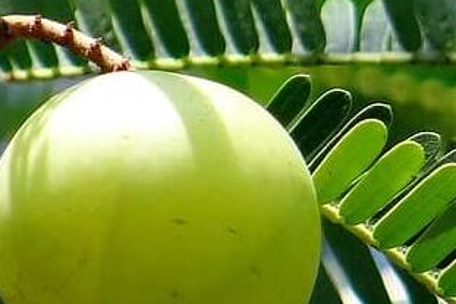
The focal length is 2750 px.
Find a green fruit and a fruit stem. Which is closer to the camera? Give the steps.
Green fruit: pixel (151, 234), depth ≈ 25.2 cm
Fruit stem: pixel (65, 40), depth ≈ 27.7 cm
Compare the depths: 25.2 < 27.7
Closer to the camera: green fruit
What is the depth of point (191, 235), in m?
0.252
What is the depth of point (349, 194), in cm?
29.9
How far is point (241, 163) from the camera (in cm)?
25.7
